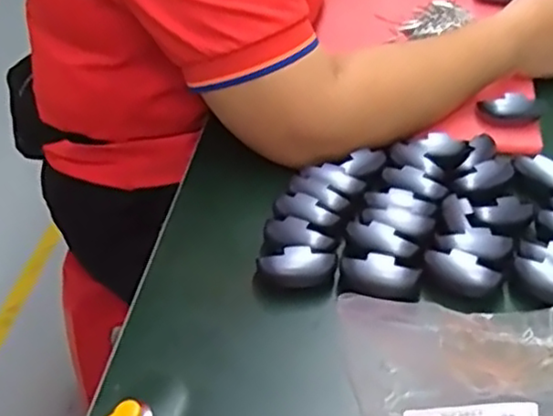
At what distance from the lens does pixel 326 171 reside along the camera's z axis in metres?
0.523

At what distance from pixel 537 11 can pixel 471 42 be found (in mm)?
81

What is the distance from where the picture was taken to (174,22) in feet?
1.654

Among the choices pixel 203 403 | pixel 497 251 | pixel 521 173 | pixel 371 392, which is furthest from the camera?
pixel 521 173

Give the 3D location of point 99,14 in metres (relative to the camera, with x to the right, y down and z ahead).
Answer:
(-0.153, -0.168, 0.575)

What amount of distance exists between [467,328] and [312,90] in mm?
261

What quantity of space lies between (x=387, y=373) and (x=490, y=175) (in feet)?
0.805

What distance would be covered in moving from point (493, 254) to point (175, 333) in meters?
0.230

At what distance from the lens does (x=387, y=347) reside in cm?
33.2

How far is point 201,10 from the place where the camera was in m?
0.494

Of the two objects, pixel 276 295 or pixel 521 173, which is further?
pixel 521 173

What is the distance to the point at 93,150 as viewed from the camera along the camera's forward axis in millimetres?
680

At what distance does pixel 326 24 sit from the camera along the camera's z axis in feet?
2.392

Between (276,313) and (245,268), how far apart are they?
4.4 cm

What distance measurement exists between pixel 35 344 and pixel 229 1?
1.264 meters

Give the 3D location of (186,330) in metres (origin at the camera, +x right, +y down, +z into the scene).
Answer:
(-0.062, 0.084, 0.454)

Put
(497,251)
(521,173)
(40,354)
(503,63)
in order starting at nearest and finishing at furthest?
(497,251) < (521,173) < (503,63) < (40,354)

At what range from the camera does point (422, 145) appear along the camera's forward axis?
541 mm

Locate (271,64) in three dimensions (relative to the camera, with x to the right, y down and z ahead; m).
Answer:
(-0.004, -0.110, 0.505)

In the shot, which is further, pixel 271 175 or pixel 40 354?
pixel 40 354

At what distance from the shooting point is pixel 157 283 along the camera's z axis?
0.484m

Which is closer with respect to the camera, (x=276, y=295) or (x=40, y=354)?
(x=276, y=295)

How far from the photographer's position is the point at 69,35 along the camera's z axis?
0.617 m
